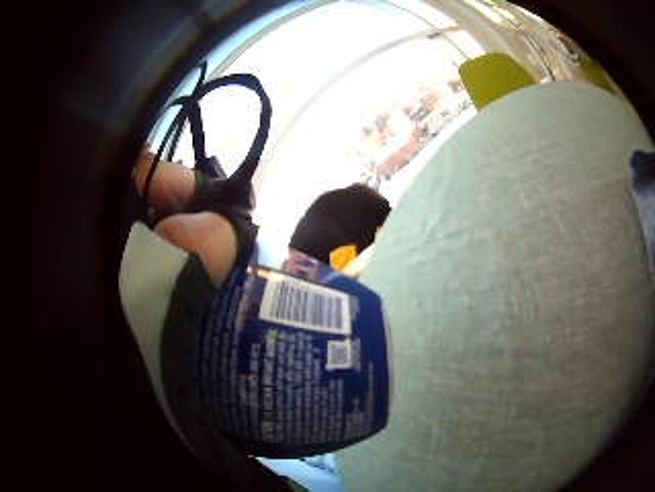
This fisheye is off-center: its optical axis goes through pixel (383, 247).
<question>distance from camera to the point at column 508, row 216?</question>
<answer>12.1 centimetres from the camera.</answer>
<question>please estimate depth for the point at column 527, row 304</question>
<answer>8.2 centimetres or so.</answer>
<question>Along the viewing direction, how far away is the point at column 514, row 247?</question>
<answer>10.7 centimetres from the camera.</answer>
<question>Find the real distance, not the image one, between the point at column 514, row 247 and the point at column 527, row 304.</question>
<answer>It's about 4.7 centimetres.</answer>
